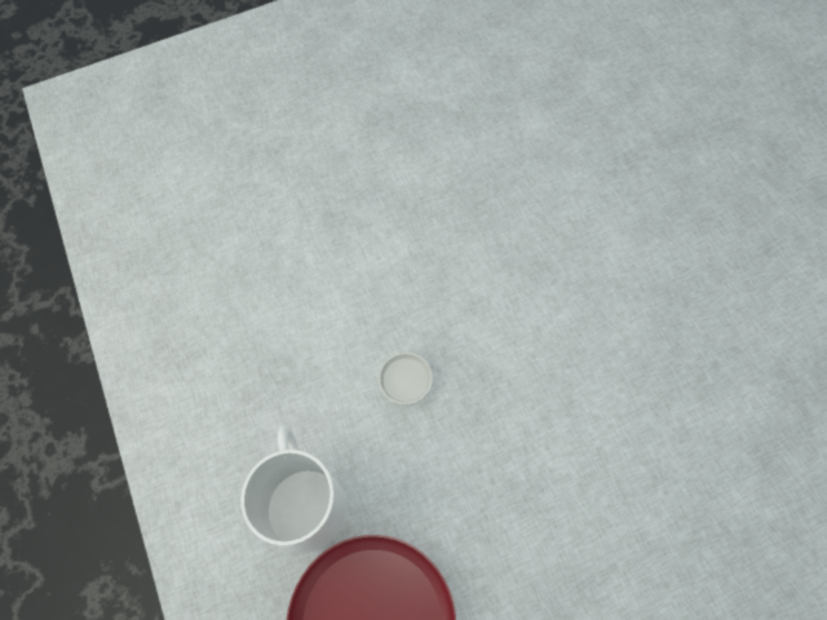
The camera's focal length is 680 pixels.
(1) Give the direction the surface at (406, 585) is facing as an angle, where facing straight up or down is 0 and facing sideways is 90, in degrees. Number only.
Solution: 0
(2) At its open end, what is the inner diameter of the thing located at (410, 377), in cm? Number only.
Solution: 5.9
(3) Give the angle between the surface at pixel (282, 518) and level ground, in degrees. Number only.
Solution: 0
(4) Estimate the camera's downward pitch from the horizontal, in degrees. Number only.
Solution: 67
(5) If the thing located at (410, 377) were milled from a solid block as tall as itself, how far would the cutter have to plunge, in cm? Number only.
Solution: 0.8
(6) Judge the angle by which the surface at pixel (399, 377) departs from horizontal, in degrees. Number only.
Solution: 0
